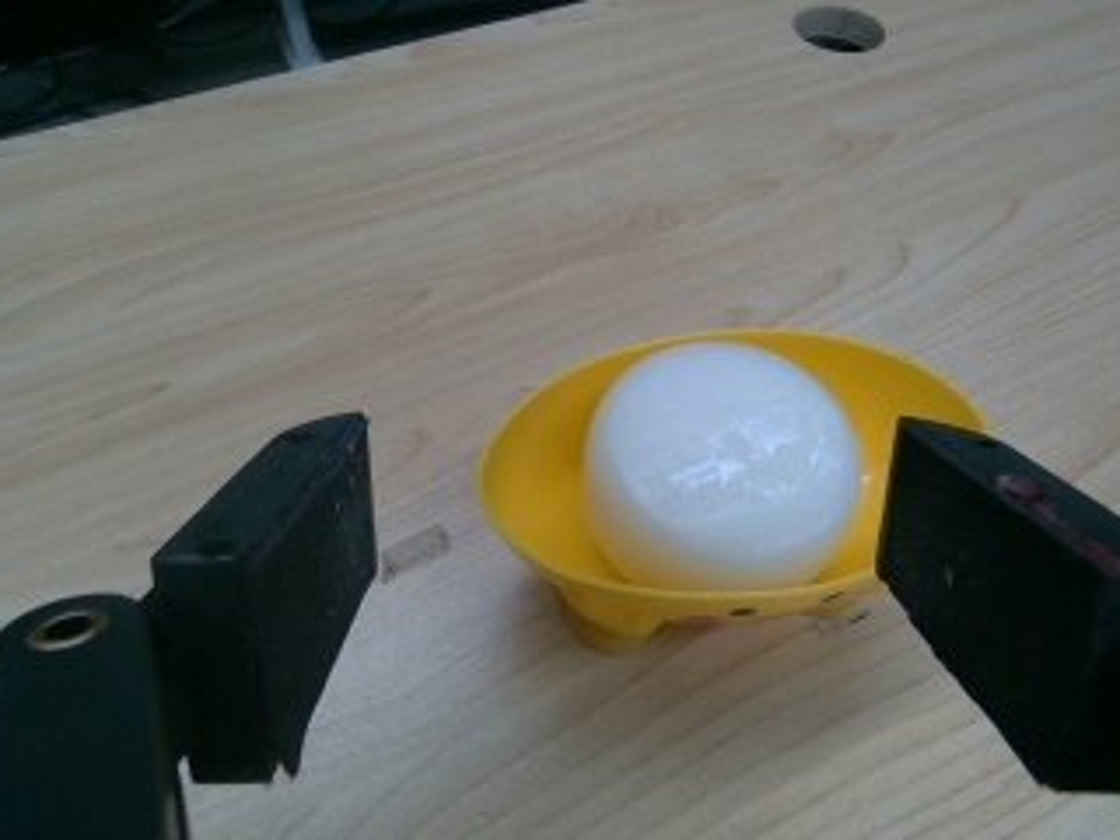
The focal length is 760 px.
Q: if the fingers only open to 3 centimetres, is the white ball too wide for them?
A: Yes.
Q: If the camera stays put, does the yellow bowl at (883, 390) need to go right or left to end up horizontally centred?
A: left
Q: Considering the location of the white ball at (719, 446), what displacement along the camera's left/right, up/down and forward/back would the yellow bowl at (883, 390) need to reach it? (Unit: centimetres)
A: left: 5.1, then down: 1.4, then back: 3.1
